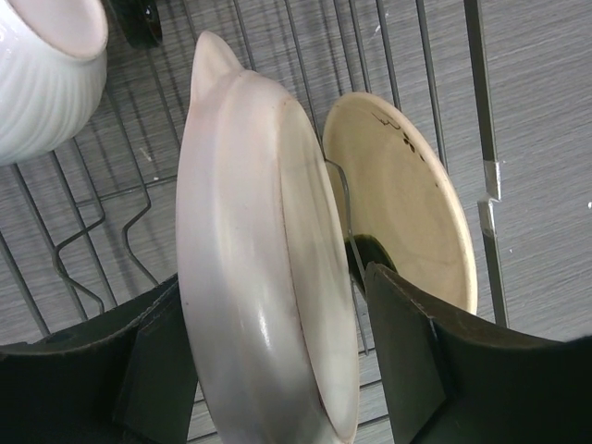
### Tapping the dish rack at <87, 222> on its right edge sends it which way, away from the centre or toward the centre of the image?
Away from the centre.

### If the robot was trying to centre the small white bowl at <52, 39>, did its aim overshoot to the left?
No.

